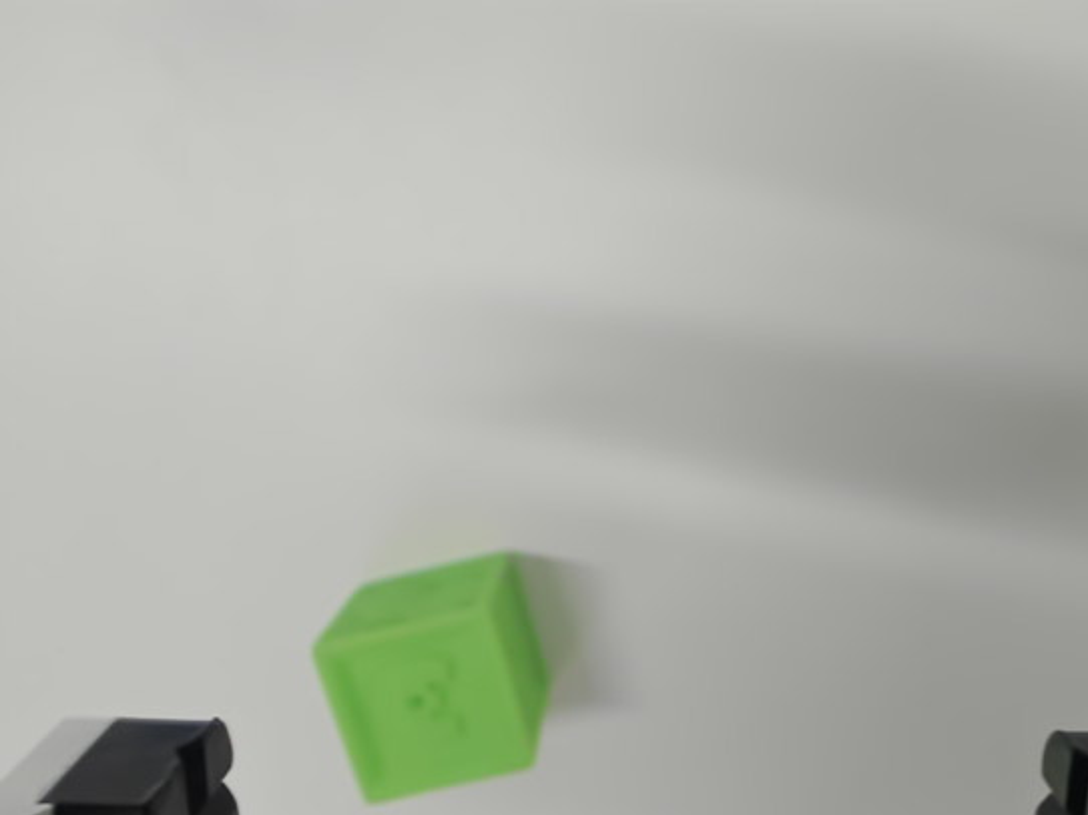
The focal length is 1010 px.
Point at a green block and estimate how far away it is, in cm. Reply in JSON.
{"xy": [430, 663], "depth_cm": 30.0}
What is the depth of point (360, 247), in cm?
31.9
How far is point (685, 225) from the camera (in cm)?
31.8
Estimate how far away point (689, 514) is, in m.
0.341
